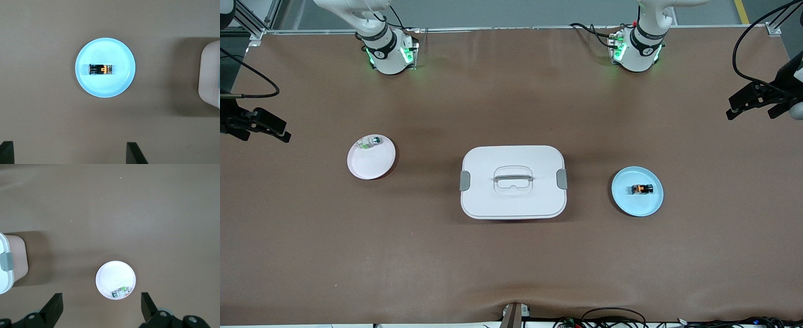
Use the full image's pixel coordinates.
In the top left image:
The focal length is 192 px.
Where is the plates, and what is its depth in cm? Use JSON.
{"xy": [105, 86], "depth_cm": 61.0}
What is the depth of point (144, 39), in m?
0.603
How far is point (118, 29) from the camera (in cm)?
60.0
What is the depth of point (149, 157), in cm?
64.3
